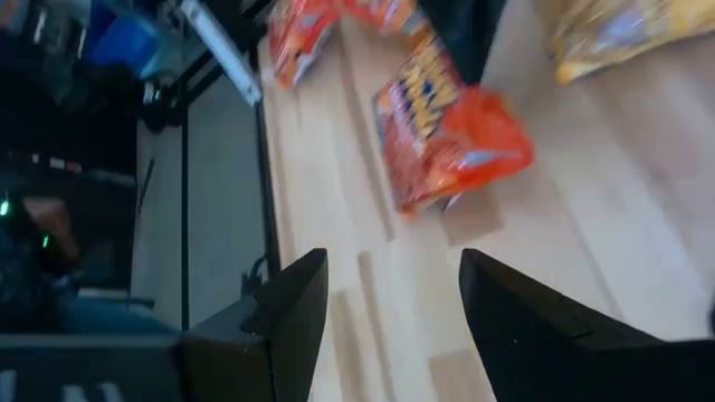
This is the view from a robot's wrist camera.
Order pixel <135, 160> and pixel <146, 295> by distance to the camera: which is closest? pixel <146, 295>
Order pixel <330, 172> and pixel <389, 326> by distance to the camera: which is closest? pixel <389, 326>
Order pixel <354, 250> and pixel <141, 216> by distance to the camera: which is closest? pixel <354, 250>
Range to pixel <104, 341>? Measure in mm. around 35 mm
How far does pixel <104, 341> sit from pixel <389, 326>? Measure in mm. around 287 mm
